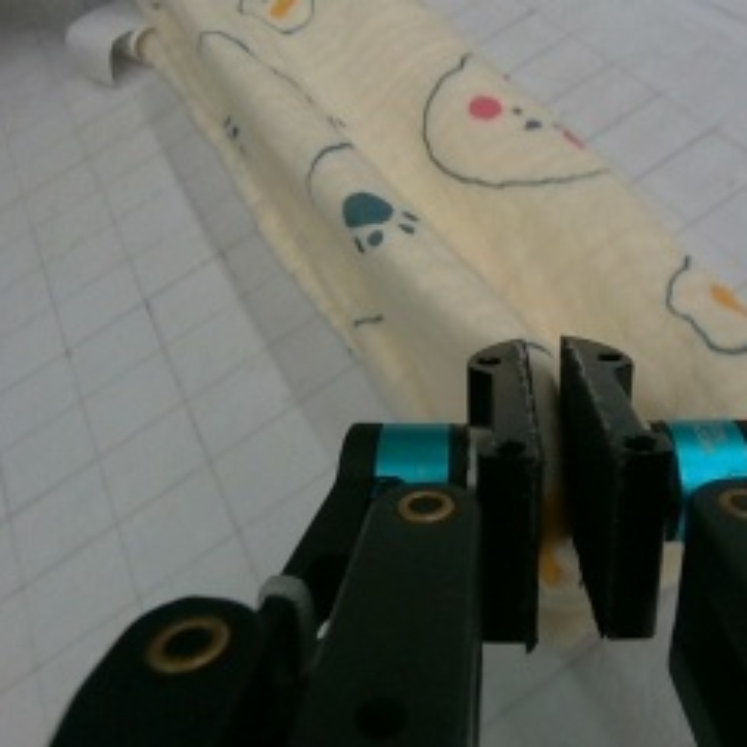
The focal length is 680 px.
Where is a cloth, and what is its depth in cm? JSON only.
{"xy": [533, 269], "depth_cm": 14.1}
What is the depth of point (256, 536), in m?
0.137
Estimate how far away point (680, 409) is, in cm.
10.9
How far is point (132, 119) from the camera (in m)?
0.230
